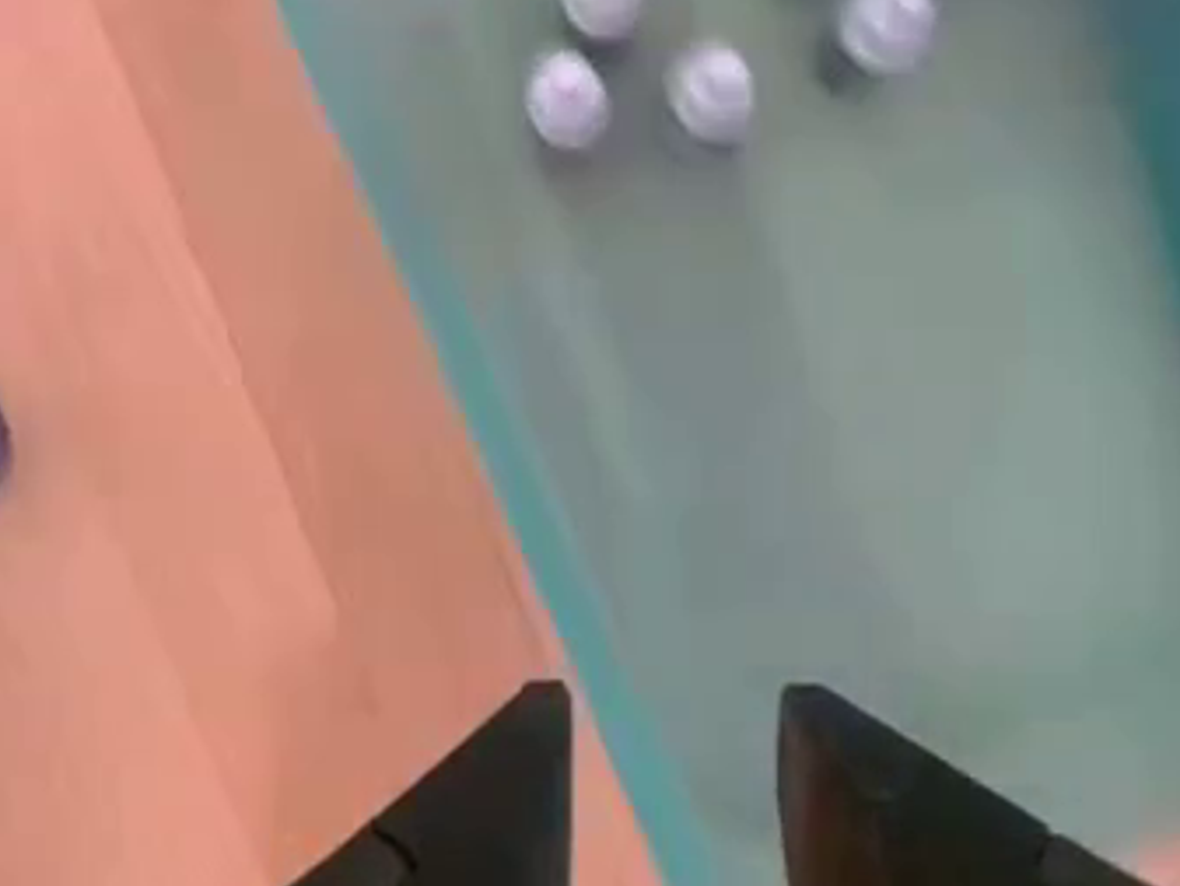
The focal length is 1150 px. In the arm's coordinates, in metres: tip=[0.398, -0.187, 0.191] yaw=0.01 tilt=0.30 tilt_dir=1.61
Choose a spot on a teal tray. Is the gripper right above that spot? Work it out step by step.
Teal tray: at (954, 439)
Going straight down, the gripper lands at: (619, 588)
Error right in the image ≈ 0.087 m
Error up in the image ≈ 0.040 m
Image right, in the arm's axes = (cos(yaw), sin(yaw)) = (cos(0.01), sin(0.01)) = (1.000, 0.010)
Image up, in the arm's axes = (-sin(yaw), cos(yaw)) = (-0.010, 1.000)
Move = error right × image right + error up × image up = 0.087 × (1.000, 0.010) + 0.040 × (-0.010, 1.000) = (0.087, 0.041) m
Target = tip + move = (0.398, -0.187) + (0.087, 0.041) = (0.485, -0.146) m
Distance to move = √(0.087² + 0.041²) = 0.096 m
Lined up (within 0.02 m)? 0.096 ≥ 0.02, so no
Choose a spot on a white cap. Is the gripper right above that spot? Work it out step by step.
White cap: at (705, 82)
Going straight down, the gripper lands at: (619, 588)
Error right in the image ≈ 0.017 m
Error up in the image ≈ 0.117 m
Image right, in the arm's axes = (cos(yaw), sin(yaw)) = (cos(0.01), sin(0.01)) = (1.000, 0.010)
Image up, in the arm's axes = (-sin(yaw), cos(yaw)) = (-0.010, 1.000)
Move = error right × image right + error up × image up = 0.017 × (1.000, 0.010) + 0.117 × (-0.010, 1.000) = (0.016, 0.117) m
Target = tip + move = (0.398, -0.187) + (0.016, 0.117) = (0.414, -0.070) m
Distance to move = √(0.016² + 0.117²) = 0.118 m
Lined up (within 0.02 m)? 0.118 ≥ 0.02, so no
